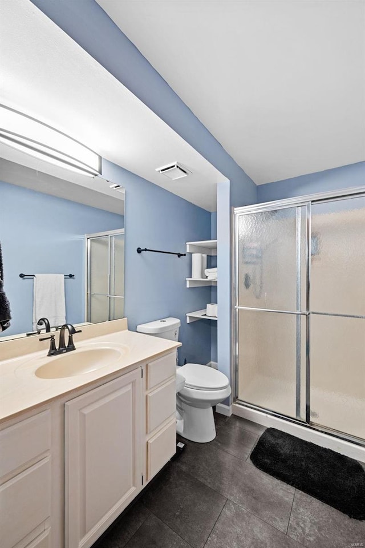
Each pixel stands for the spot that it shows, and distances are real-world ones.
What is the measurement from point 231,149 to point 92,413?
2.18 m

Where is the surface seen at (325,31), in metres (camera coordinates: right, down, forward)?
(0.68, -1.15, 1.09)

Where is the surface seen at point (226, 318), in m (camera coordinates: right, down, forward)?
(0.42, 0.42, 2.19)

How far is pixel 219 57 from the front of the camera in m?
1.21

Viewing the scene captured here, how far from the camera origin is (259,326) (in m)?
2.18

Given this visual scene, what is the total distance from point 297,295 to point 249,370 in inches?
33.8

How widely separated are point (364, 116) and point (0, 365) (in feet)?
8.95

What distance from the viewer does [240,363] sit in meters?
2.23

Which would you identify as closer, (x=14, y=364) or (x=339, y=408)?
(x=14, y=364)

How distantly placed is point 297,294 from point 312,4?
169 cm

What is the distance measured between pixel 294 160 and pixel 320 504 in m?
2.61

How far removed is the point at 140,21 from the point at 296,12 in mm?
686

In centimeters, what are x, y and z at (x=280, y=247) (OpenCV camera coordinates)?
(86, -23, 203)

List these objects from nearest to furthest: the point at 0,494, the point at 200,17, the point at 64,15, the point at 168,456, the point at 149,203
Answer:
the point at 0,494, the point at 64,15, the point at 200,17, the point at 168,456, the point at 149,203

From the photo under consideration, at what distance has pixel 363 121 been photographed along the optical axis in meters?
1.69

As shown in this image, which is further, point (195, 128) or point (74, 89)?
point (195, 128)

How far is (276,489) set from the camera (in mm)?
1412

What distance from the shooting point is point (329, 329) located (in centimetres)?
185

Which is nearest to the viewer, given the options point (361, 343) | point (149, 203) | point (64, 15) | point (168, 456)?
point (64, 15)

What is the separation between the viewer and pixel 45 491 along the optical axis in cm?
84

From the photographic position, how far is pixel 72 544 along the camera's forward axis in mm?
923

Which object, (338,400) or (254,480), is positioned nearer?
(254,480)

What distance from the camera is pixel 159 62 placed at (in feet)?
4.03
